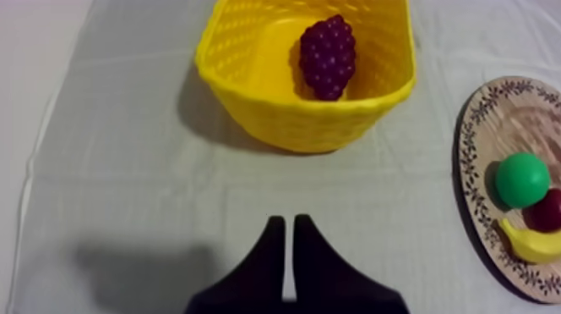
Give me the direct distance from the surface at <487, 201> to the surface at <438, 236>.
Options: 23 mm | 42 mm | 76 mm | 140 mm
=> 76 mm
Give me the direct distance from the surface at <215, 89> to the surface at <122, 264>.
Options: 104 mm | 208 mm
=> 208 mm
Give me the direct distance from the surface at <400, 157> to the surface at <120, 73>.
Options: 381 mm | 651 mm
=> 381 mm
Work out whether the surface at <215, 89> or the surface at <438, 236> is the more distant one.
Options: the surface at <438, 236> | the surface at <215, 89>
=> the surface at <438, 236>
